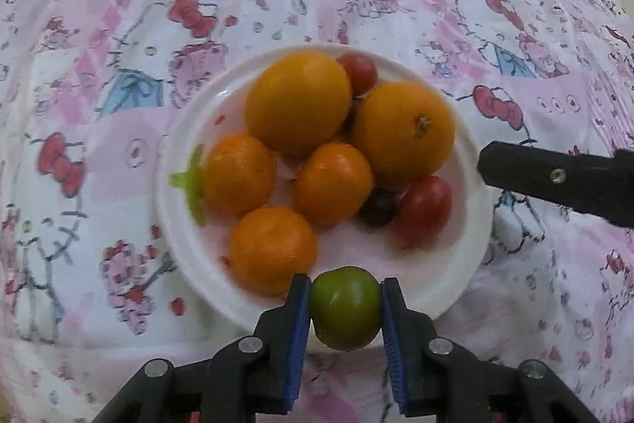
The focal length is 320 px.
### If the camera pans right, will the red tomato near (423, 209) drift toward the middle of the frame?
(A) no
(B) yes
B

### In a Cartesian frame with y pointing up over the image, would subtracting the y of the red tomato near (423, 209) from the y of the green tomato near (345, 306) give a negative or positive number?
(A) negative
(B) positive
A

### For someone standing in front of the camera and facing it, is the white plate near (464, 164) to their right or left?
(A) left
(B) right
A

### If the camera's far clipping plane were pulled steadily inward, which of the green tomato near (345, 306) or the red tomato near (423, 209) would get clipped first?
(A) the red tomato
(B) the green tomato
A

